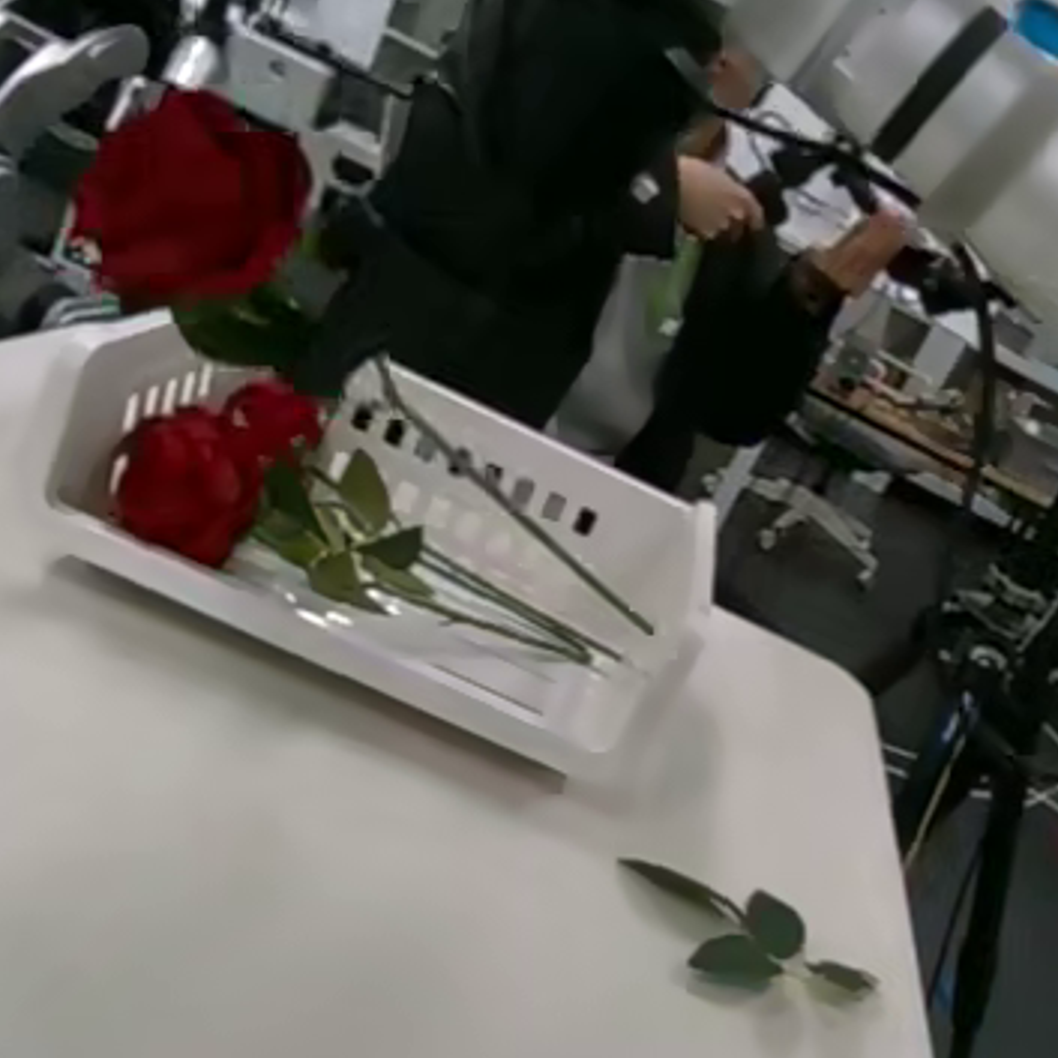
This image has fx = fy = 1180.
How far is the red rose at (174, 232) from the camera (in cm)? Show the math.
Actual size ≈ 8.0 cm
Opposite edges: (134, 304), (240, 117)
Size in the image = √((240 − 134)² + (304 − 117)²) = 215 px
Depth = focal length × actual size ÷ size in the image = 1180 × 8.0 ÷ 215 = 43.9 cm
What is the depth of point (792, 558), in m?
4.023
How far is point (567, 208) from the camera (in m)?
0.458
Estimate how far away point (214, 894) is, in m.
0.481
